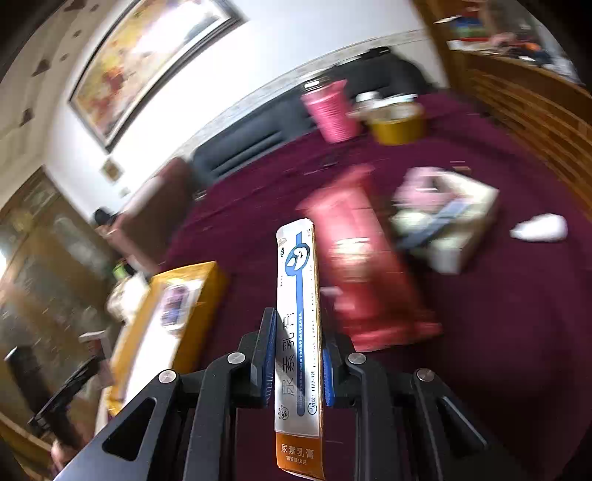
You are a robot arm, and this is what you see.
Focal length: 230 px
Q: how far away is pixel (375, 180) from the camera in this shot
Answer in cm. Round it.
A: approx. 34 centimetres
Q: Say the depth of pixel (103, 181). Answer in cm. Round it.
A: approx. 191 centimetres
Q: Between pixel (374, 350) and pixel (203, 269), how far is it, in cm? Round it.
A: approx. 31 centimetres
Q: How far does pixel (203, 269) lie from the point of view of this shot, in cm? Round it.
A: approx. 38 centimetres
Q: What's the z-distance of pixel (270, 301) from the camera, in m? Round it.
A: approx. 0.29 metres
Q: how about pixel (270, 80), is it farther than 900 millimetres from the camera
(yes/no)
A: yes
